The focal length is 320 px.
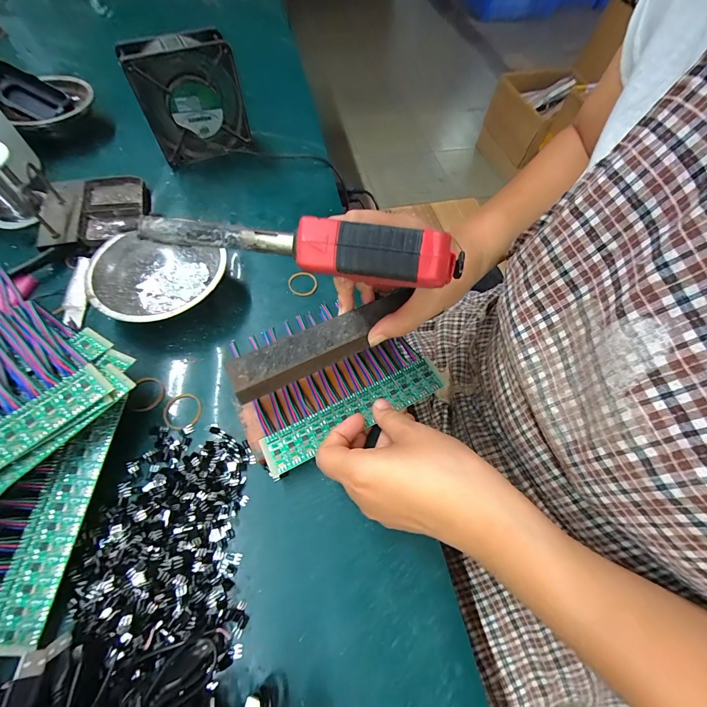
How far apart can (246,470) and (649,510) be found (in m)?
0.26

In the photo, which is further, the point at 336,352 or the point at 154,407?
the point at 154,407

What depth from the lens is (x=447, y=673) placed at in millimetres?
210

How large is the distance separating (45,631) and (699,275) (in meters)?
0.41

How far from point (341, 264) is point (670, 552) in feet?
0.71

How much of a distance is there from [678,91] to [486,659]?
42.2 centimetres

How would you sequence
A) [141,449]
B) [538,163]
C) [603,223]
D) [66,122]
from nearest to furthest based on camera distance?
[603,223]
[141,449]
[538,163]
[66,122]

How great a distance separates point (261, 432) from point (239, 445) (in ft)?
0.08

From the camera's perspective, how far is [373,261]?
0.17 meters

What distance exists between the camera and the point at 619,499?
169 millimetres

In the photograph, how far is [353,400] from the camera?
0.910 ft

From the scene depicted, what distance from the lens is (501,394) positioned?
0.27 m

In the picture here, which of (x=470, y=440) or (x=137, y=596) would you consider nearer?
(x=137, y=596)

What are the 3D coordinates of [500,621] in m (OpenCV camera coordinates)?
(0.135, 0.246, 0.294)

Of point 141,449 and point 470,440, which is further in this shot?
point 470,440

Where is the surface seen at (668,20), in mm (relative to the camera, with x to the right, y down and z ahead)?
(164, -174, 167)

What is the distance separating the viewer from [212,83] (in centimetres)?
39.3

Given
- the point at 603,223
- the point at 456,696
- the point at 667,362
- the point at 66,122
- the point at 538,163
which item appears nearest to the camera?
the point at 667,362

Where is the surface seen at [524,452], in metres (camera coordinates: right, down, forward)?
(0.135, 0.078, 0.253)

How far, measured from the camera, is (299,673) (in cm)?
20.6

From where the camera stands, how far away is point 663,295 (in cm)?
14.6

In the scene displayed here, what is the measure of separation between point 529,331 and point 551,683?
1.033 feet

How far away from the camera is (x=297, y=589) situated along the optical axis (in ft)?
0.75
